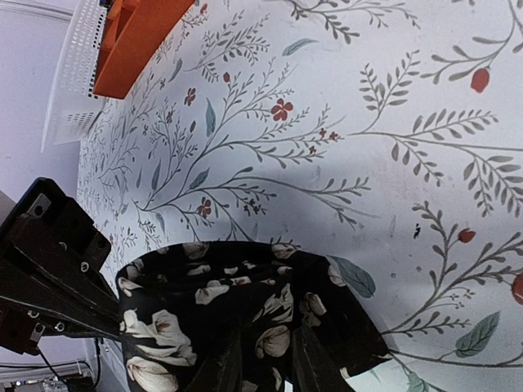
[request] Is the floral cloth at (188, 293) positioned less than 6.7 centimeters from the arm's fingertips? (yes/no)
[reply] yes
